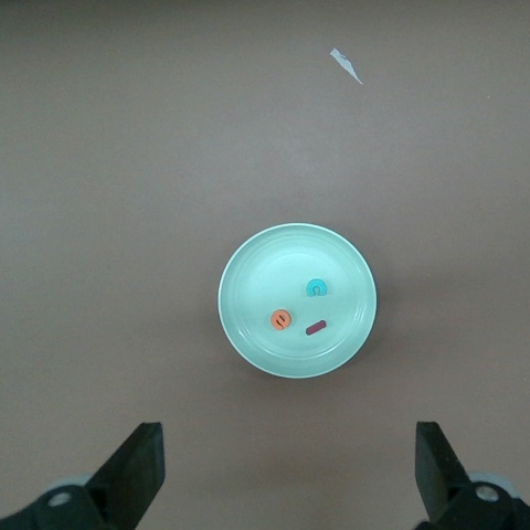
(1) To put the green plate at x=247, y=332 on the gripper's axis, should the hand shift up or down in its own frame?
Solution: down
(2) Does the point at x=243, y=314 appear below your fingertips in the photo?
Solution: no
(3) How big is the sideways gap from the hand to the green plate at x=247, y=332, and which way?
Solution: left: 0.080 m
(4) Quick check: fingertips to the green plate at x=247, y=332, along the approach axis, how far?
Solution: approximately 0.381 m
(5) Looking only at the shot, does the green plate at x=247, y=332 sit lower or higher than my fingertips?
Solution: higher
